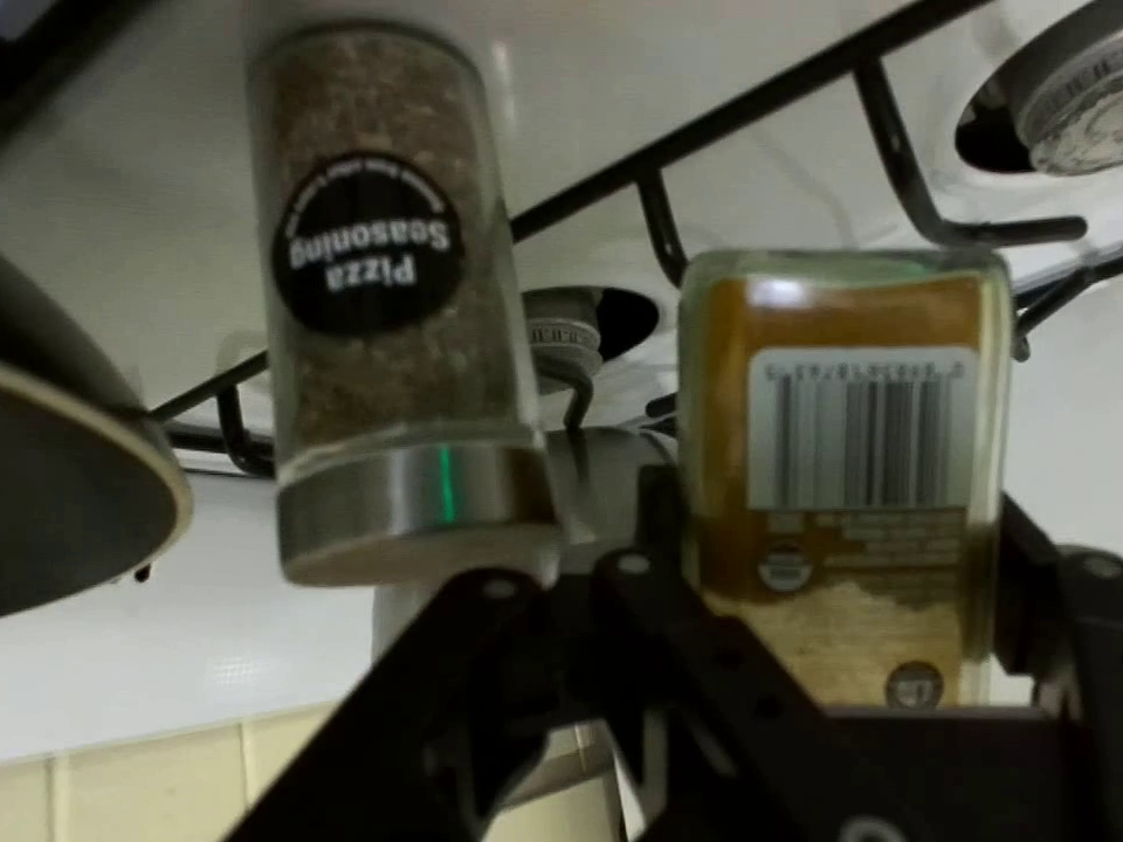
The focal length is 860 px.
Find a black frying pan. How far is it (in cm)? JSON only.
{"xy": [0, 491], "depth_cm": 15.7}
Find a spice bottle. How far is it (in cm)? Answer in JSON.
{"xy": [856, 315], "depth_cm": 13.2}
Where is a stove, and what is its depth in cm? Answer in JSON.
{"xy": [574, 105], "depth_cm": 18.4}
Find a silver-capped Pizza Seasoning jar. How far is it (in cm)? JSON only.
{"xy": [388, 375], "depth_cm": 12.7}
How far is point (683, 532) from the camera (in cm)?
14.3
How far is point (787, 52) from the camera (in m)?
0.180
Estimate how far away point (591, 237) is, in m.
0.272
